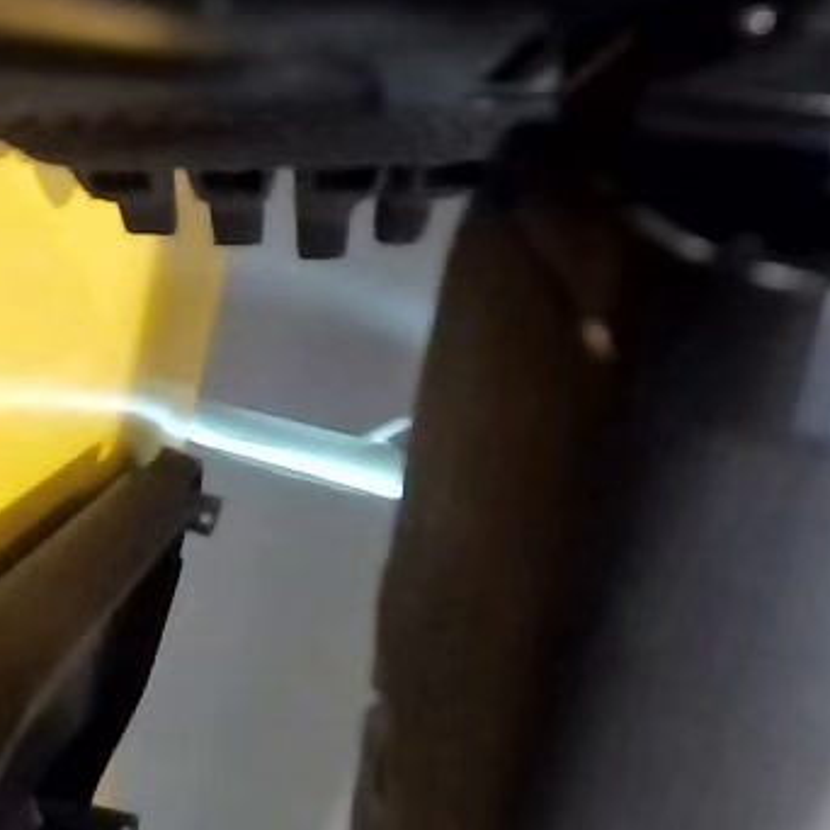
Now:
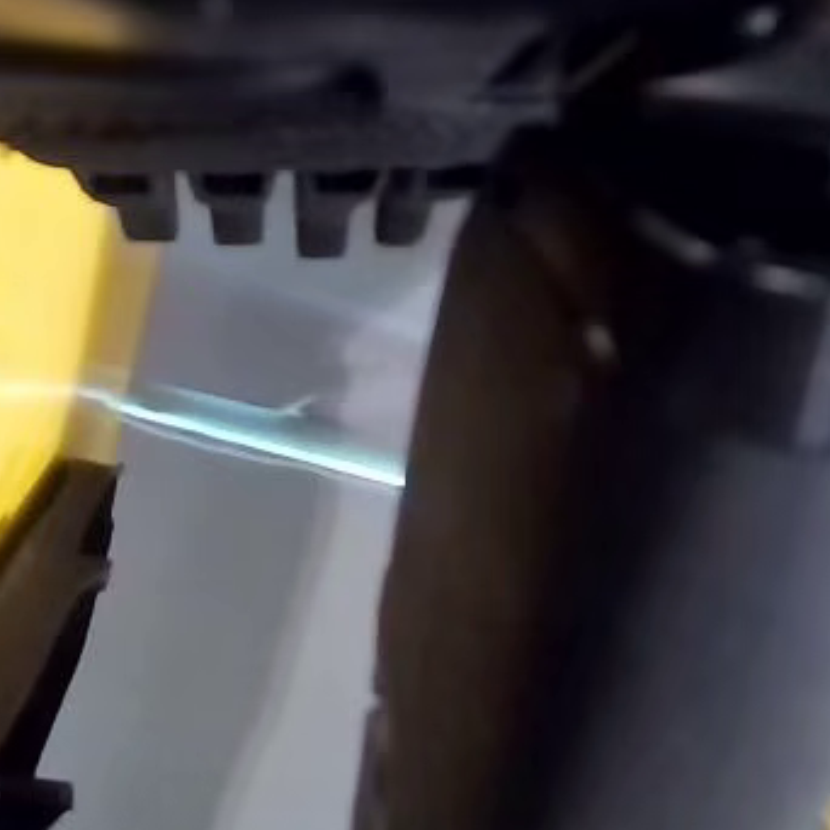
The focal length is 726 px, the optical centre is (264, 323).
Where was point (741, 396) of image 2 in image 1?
on the gripper
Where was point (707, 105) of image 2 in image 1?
on the gripper
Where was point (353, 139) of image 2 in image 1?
on the gripper
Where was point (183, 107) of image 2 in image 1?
on the gripper
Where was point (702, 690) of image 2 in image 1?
on the gripper
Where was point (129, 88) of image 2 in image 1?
on the gripper
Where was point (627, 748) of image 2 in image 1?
on the gripper
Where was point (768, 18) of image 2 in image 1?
on the gripper
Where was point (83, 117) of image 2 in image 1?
on the gripper
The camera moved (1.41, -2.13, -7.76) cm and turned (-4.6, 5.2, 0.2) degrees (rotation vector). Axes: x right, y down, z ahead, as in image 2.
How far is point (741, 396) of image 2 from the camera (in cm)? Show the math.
In image 1: it moves with the camera, so can't triangulate
Depth by eye ~ 4.5 cm
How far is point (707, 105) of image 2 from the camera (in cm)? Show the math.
In image 1: it moves with the camera, so can't triangulate
Depth by eye ~ 5.4 cm
